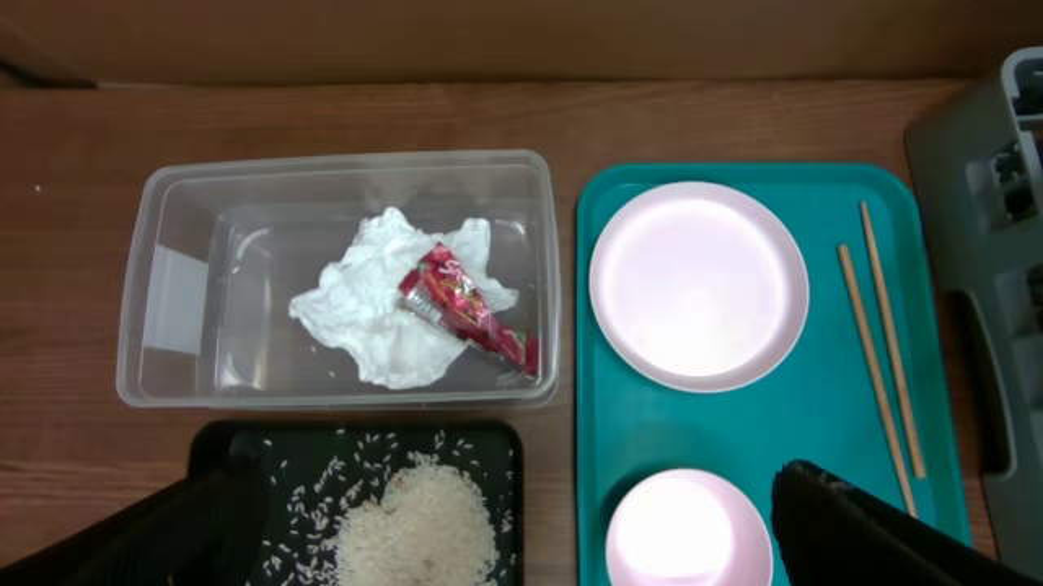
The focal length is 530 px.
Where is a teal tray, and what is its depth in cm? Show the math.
Pixel: (802, 415)
Edge pixels: (577, 378), (936, 338)
Size in pixels = √((936 - 577)² + (378 - 338)²) = 361 px
Physical size ≈ 30.7 cm
Depth = focal length · physical size / size in pixels = 530 · 30.7 / 361 = 45.1 cm
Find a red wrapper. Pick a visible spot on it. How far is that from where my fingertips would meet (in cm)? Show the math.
Where the fingertips would meet: at (518, 481), depth ≈ 9.5 cm
Red wrapper: at (444, 298), depth ≈ 42.8 cm
Ahead = object depth - fingertip depth = 42.8 - 9.5 = 33.3 cm
Right of the fingertips ≈ -6.3 cm
Down from the fingertips ≈ -3.0 cm
Straight-line distance = √(ahead² + right² + down²) = √(33.3² + (-6.3)² + (-3.0)²) = 34.0 cm
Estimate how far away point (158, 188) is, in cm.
40.9
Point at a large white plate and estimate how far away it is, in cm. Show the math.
Pixel: (696, 266)
Edge pixels: (590, 287), (807, 287)
Size in pixels = 807 - 590 = 217 px
Physical size ≈ 18.7 cm
Depth = focal length · physical size / size in pixels = 530 · 18.7 / 217 = 45.7 cm
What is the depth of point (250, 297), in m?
0.487
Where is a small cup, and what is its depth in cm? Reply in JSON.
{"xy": [690, 539], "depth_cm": 41.9}
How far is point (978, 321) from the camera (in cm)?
42.9
